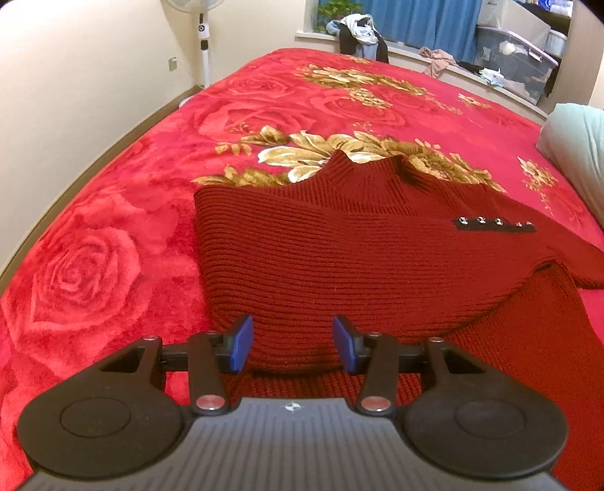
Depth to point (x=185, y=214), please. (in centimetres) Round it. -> 29
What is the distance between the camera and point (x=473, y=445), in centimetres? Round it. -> 4
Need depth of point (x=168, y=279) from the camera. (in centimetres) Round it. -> 23
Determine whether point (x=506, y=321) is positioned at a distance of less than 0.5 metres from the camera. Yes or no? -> Yes
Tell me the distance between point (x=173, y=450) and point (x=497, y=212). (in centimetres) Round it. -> 43
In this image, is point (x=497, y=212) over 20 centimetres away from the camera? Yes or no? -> Yes
